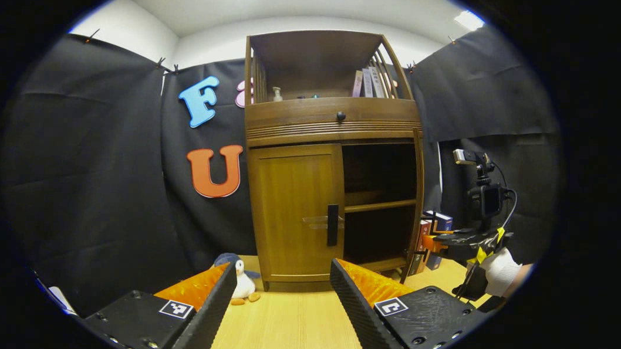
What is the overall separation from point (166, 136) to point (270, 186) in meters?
0.81

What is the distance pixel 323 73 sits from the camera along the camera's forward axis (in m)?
0.88

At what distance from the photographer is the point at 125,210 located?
20.84 inches

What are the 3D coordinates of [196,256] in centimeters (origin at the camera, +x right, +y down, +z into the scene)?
(-67.4, 56.2, 87.7)

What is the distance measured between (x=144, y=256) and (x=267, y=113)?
0.95m

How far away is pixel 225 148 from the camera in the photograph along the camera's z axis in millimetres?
905

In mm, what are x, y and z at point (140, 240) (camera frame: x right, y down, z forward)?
(-812, 361, 573)

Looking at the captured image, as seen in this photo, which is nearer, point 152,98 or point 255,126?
point 255,126

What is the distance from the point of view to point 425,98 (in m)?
0.98

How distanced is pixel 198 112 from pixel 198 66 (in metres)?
0.41

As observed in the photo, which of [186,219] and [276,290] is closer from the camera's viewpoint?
[276,290]

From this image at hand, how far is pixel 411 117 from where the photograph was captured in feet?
1.76

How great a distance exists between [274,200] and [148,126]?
87.2cm

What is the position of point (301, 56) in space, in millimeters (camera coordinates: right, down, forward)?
(-20, -632, 718)

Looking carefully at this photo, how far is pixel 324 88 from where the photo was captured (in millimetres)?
903

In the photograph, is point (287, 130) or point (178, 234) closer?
point (287, 130)

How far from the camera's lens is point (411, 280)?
55.7 cm

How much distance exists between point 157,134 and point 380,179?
1192 millimetres

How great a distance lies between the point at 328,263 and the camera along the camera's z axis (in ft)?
1.85

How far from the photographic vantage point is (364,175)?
34.31 inches

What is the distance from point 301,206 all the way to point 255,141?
0.26 meters
